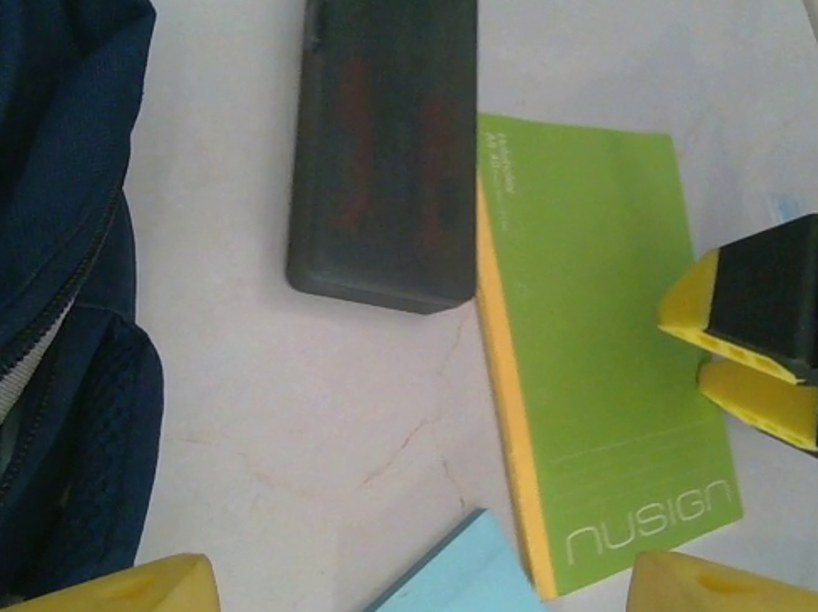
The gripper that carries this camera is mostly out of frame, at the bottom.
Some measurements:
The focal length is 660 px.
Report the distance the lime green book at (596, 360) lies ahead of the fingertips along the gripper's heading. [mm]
203 mm
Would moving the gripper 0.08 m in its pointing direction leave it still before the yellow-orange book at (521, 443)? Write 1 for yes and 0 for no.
1
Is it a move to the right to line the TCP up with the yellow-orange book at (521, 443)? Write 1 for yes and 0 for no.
1
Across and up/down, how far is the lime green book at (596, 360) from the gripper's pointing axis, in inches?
right by 3.2 in, down by 2.9 in
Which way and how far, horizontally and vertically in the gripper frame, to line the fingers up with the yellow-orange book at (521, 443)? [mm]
right by 42 mm, down by 90 mm
